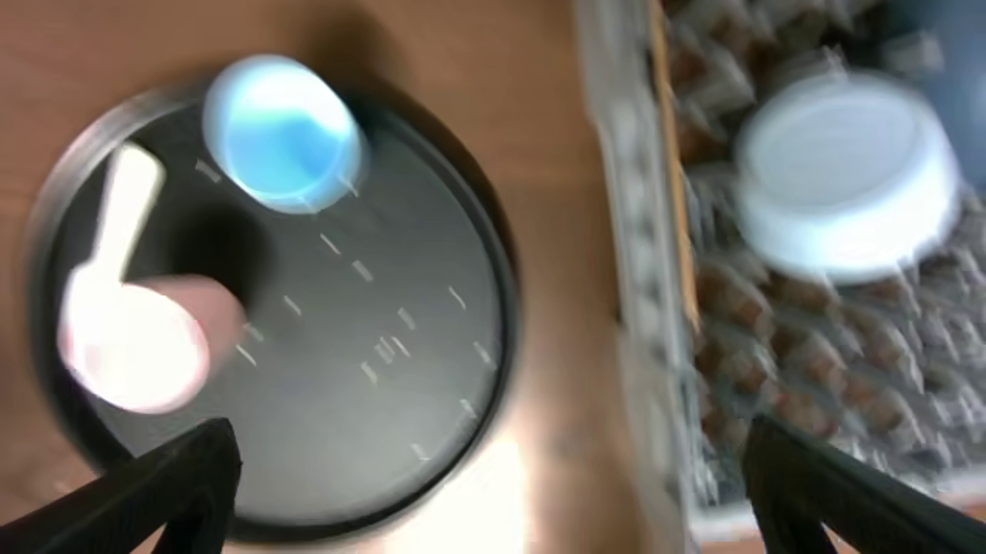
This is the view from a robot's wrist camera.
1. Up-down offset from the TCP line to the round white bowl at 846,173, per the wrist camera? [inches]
0.4 inches up
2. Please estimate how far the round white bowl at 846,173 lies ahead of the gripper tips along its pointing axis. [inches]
7.8 inches
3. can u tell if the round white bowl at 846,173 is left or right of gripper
Right
